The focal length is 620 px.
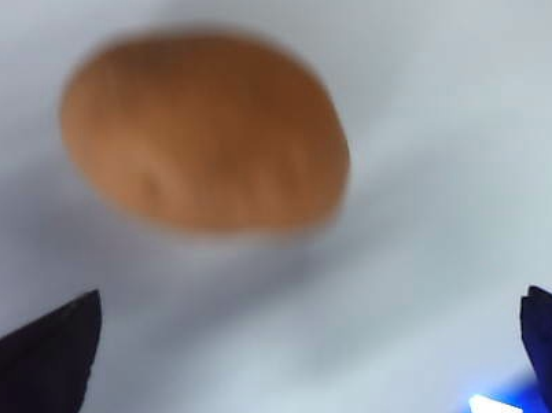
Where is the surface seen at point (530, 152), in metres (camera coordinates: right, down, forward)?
(0.106, -0.022, 0.253)

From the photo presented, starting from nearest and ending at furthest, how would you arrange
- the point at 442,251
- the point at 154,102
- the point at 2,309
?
the point at 154,102 → the point at 2,309 → the point at 442,251

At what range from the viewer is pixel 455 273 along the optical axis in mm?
245

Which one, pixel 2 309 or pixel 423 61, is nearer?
pixel 2 309

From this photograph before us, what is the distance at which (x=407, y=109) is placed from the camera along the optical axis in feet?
0.804

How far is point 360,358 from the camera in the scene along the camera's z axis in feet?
0.777

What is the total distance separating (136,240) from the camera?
22.6 centimetres

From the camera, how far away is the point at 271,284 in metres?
0.232

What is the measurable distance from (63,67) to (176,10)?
0.046 metres

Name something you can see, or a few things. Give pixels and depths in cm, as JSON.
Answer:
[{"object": "potato", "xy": [205, 131], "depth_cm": 16.9}]

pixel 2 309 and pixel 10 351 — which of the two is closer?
pixel 10 351

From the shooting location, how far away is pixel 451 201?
246 mm

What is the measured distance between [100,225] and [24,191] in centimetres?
2.8

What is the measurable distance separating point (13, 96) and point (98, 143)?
0.224 ft

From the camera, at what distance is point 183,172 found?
0.170m

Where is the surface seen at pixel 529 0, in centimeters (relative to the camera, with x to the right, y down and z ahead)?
(10.6, -8.6, 25.3)

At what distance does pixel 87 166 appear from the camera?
183 millimetres

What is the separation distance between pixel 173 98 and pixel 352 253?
100 millimetres
